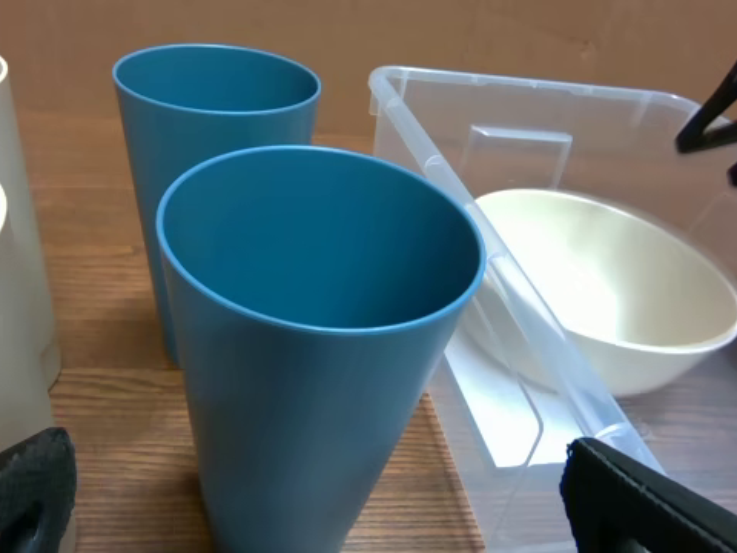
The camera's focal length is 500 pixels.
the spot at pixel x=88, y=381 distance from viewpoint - 27.0 cm
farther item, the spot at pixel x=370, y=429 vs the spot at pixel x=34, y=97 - the spot at pixel x=34, y=97
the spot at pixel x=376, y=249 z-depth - 19.2 cm
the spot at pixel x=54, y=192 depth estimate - 40.8 cm
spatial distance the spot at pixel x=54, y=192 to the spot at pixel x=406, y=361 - 40.9 cm
